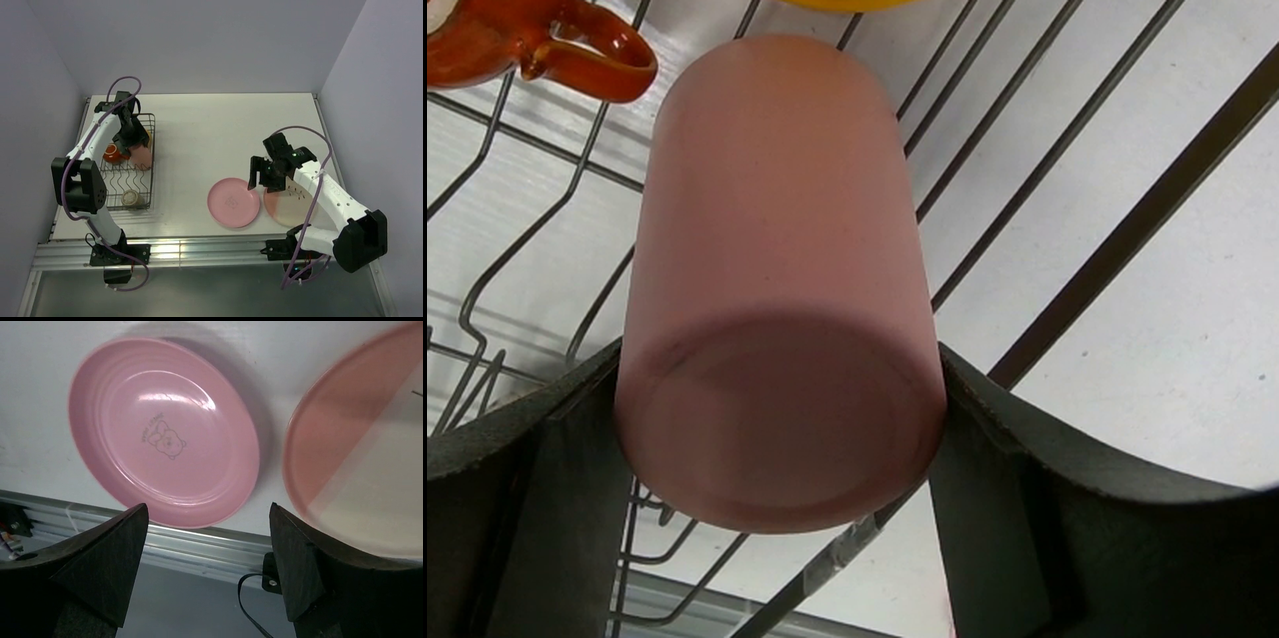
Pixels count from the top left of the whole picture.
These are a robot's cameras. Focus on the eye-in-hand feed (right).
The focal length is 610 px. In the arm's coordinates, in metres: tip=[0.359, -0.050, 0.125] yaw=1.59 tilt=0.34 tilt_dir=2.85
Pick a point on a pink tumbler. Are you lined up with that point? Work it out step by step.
Pink tumbler: pixel (773, 274)
Going straight down, the gripper lands at: (784, 349)
Gap right in the image ≈ -0.003 m
Gap up in the image ≈ 0.041 m
Image right, in the arm's axes = (cos(yaw), sin(yaw)) = (cos(1.59), sin(1.59)) = (-0.019, 1.000)
Image up, in the arm's axes = (-sin(yaw), cos(yaw)) = (-1.000, -0.019)
Move = gap right · image right + gap up · image up = -0.003 · (-0.019, 1.000) + 0.041 · (-1.000, -0.019) = (-0.041, -0.004) m
Goal = tip + move = (0.359, -0.050) + (-0.041, -0.004) = (0.318, -0.054) m
Length of the move = √((-0.041)² + (-0.004)²) = 0.041 m
Lined up (within 0.02 m)? 0.041 ≥ 0.02, so no
